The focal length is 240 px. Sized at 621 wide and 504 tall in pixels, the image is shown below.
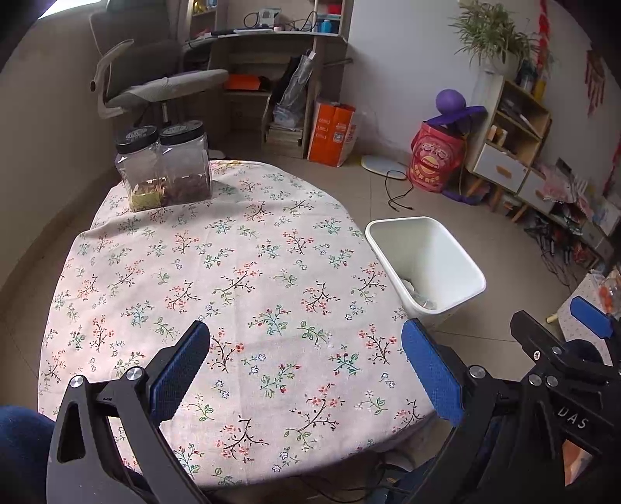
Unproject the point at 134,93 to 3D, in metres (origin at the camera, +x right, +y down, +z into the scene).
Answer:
(-0.637, -0.609, 0.555)

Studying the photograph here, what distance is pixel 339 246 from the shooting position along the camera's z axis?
41.3 cm

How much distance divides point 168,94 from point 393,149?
128.4cm

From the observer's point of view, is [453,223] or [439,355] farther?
[453,223]

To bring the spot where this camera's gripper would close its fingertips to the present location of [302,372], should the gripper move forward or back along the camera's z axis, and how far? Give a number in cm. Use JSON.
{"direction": "forward", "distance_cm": 13.2}

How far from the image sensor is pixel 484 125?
850 mm

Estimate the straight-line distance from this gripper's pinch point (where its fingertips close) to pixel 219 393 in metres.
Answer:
0.188

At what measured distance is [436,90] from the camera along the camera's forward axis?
0.989 meters

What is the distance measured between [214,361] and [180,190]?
0.363 metres

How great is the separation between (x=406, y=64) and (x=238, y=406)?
158.2 cm

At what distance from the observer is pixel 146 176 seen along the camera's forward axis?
38.1 cm

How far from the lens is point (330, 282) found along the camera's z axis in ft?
1.184

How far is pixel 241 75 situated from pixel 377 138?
941 mm

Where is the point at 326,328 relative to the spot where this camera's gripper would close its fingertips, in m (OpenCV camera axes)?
(0.028, 0.061, 0.176)

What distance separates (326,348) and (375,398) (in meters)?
0.091

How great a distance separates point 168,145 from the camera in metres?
0.361

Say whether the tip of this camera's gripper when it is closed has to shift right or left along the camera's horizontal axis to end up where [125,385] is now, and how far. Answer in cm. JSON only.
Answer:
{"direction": "left", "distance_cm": 6.0}

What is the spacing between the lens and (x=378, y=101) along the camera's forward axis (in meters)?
1.149

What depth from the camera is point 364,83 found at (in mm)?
1088

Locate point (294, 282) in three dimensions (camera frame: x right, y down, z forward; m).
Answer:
(-0.017, 0.038, 0.355)

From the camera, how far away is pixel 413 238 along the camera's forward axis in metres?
0.530

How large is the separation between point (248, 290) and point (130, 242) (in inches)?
10.43

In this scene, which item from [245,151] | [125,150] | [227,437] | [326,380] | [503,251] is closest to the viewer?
[227,437]

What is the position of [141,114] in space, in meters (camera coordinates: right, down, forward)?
(-0.744, -0.644, 0.744)

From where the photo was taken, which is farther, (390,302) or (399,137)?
(399,137)

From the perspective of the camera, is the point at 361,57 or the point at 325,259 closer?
the point at 325,259

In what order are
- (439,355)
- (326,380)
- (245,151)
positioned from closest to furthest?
(439,355) → (326,380) → (245,151)
